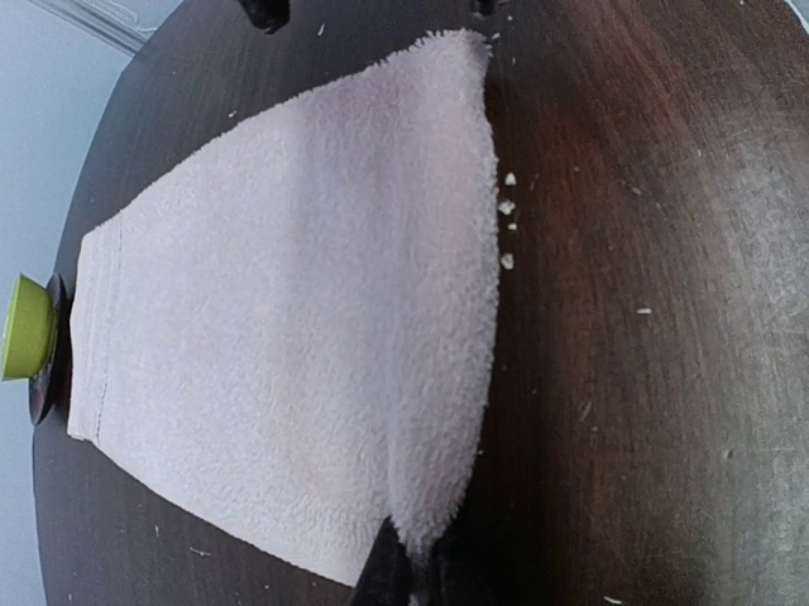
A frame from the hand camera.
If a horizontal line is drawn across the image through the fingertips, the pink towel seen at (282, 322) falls above it.
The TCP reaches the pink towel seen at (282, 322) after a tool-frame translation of 4 centimeters to the left, 3 centimeters up and 5 centimeters forward.
